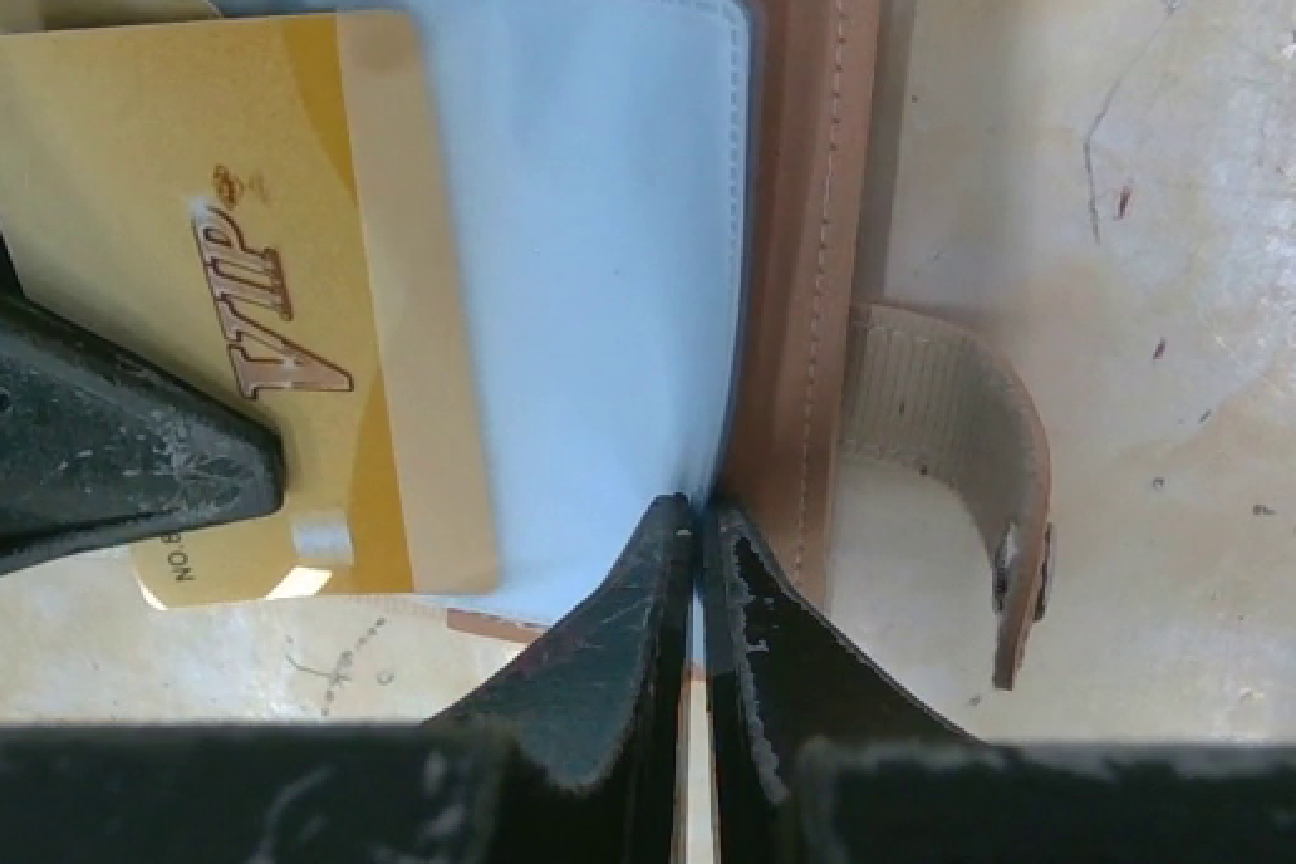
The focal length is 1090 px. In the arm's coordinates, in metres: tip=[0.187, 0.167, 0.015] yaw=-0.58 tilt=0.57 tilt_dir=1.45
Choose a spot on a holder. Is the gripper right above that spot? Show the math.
Holder: pixel (807, 131)
Where the gripper would land: (713, 495)
Error right in the image ≈ 0.012 m
Error up in the image ≈ 0.052 m
Image right, in the arm's axes = (cos(yaw), sin(yaw)) = (cos(-0.58), sin(-0.58)) = (0.836, -0.548)
Image up, in the arm's axes = (-sin(yaw), cos(yaw)) = (0.548, 0.836)
Move = error right × image right + error up × image up = 0.012 × (0.836, -0.548) + 0.052 × (0.548, 0.836) = (0.039, 0.037) m
New position = tip + move = (0.187, 0.167) + (0.039, 0.037) = (0.226, 0.204) m
Distance to move = √(0.039² + 0.037²) = 0.054 m
Lined up (within 0.02 m)? 0.054 ≥ 0.02, so no
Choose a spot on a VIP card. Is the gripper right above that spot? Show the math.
VIP card: pixel (295, 257)
Where the gripper would land: (713, 495)
Error right in the image ≈ -0.054 m
Error up in the image ≈ 0.034 m
Image right, in the arm's axes = (cos(yaw), sin(yaw)) = (cos(-0.58), sin(-0.58)) = (0.836, -0.548)
Image up, in the arm's axes = (-sin(yaw), cos(yaw)) = (0.548, 0.836)
Move = error right × image right + error up × image up = -0.054 × (0.836, -0.548) + 0.034 × (0.548, 0.836) = (-0.027, 0.058) m
New position = tip + move = (0.187, 0.167) + (-0.027, 0.058) = (0.160, 0.225) m
Distance to move = √((-0.027)² + 0.058²) = 0.064 m
Lined up (within 0.02 m)? 0.064 ≥ 0.02, so no
